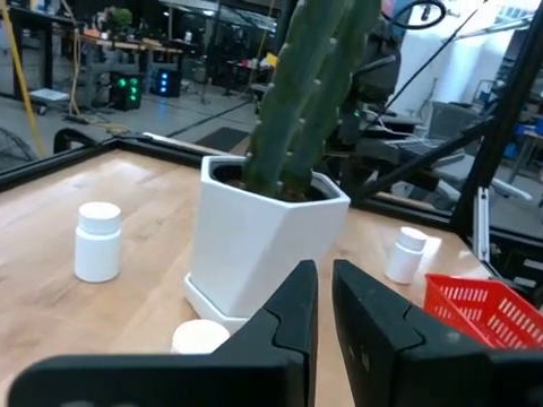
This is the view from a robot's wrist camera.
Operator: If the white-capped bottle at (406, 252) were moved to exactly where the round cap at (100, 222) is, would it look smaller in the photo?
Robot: no
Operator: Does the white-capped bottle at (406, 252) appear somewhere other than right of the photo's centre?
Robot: no
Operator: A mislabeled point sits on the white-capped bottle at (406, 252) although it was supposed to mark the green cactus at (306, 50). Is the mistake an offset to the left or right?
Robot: right
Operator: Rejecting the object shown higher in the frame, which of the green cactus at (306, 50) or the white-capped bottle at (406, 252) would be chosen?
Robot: the white-capped bottle
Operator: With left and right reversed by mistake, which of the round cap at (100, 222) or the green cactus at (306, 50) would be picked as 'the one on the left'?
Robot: the green cactus
